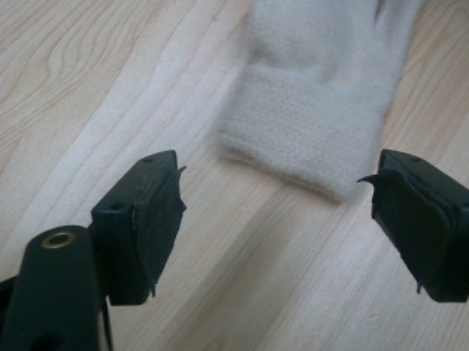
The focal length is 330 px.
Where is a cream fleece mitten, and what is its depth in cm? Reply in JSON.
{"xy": [302, 121], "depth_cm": 15.6}
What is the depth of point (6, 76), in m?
0.166
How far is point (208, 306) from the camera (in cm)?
14.3
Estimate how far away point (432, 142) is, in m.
0.181
